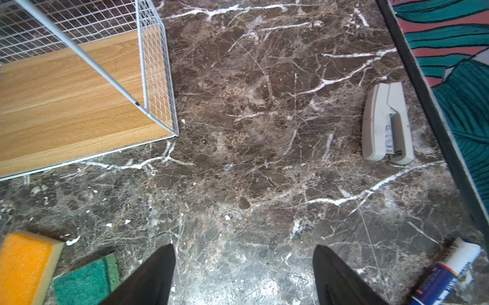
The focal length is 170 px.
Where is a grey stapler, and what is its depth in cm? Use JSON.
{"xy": [386, 131], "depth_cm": 23.0}
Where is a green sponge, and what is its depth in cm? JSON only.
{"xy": [82, 287], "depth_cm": 22.4}
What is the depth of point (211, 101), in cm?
28.3
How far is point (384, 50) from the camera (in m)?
0.280
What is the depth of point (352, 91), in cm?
27.2
